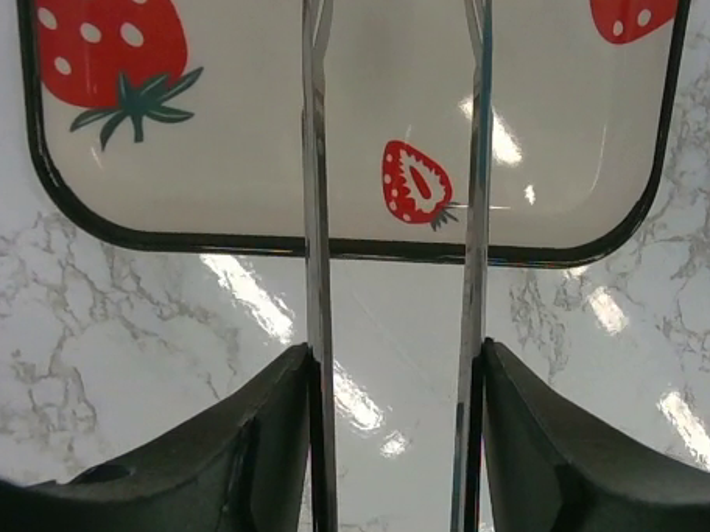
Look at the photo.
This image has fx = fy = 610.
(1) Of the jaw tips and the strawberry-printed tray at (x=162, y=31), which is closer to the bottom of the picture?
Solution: The jaw tips.
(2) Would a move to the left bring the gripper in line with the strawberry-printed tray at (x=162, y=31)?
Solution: Yes.
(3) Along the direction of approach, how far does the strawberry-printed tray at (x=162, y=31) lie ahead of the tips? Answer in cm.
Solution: 15.7
